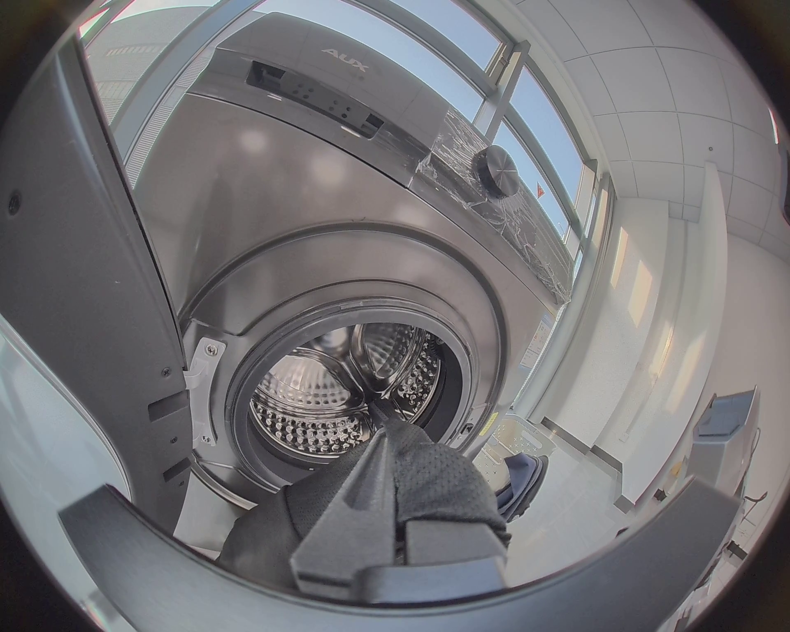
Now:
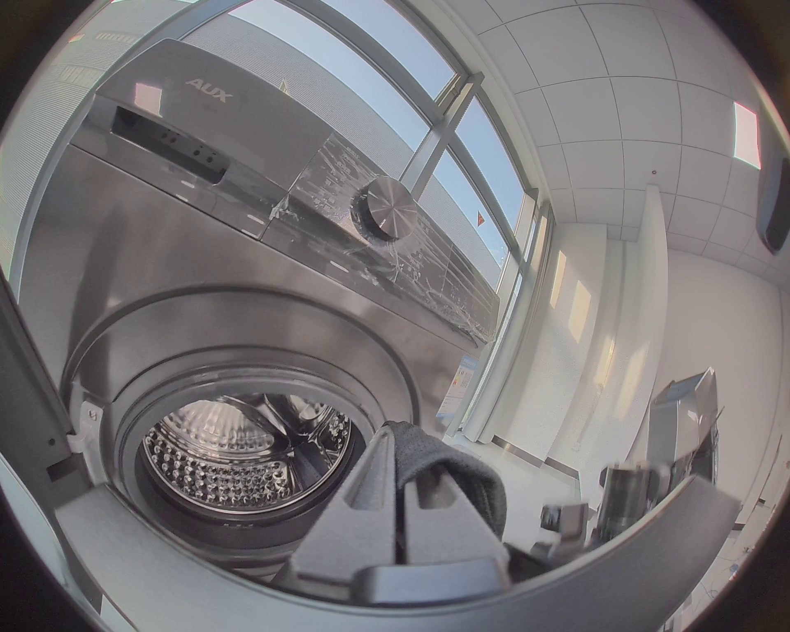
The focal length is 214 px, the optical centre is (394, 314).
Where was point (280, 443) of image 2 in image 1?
[355, 399]
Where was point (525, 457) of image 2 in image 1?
[572, 442]
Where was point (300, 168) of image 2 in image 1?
[435, 133]
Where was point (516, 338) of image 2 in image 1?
[575, 317]
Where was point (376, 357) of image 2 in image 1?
[481, 301]
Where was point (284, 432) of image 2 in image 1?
[361, 389]
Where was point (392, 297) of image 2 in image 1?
[499, 247]
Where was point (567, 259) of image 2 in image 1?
[629, 237]
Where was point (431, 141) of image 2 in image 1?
[486, 112]
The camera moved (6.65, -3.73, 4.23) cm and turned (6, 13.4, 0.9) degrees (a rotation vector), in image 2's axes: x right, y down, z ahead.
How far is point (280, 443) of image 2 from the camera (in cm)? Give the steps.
Same point in image 1: (355, 399)
Lens distortion: too large to triangulate
Depth by eye ≈ 47.1 cm
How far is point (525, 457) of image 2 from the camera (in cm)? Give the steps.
Same point in image 1: (572, 442)
Lens distortion: too large to triangulate
Depth by eye ≈ 173.7 cm
